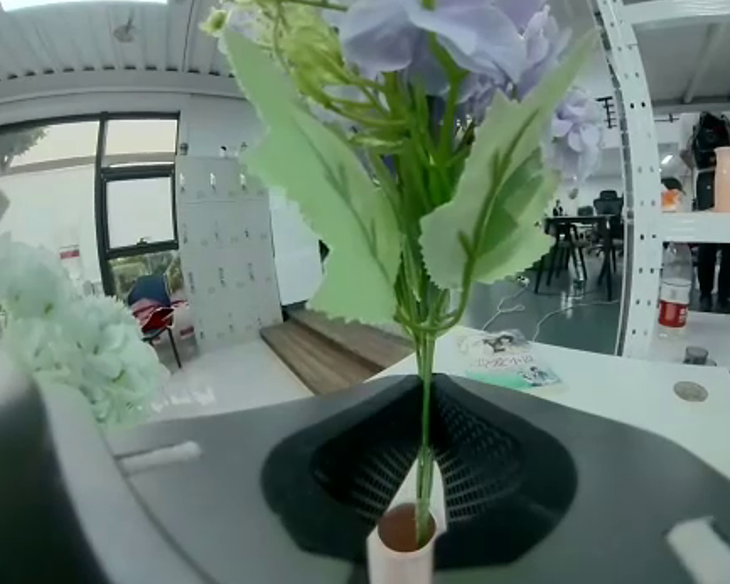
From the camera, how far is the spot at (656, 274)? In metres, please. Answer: Around 0.264 metres.
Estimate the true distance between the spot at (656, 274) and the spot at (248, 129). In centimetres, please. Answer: Close to 366.8 centimetres.
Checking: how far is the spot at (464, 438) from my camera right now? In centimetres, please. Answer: It's 8.2 centimetres away.
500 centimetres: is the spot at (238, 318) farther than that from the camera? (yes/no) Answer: no
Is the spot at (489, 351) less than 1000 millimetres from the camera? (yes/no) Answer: yes
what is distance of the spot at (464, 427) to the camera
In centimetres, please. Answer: Depth: 8.2 centimetres.
